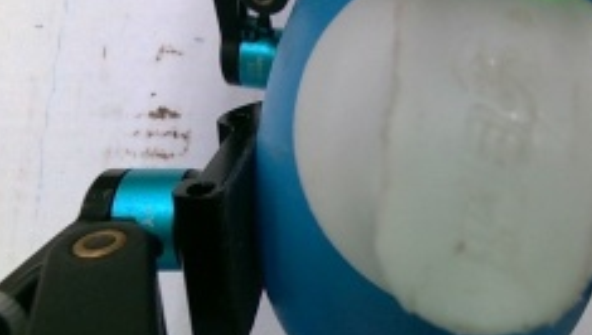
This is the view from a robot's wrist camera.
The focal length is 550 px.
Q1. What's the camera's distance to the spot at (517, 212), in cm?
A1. 5.7

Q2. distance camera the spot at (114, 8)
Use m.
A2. 0.310

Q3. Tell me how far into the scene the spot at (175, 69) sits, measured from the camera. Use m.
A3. 0.304

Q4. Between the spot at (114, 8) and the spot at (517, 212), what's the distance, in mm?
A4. 295

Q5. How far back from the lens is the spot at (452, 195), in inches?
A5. 2.3

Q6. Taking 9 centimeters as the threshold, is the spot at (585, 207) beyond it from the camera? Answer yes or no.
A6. no

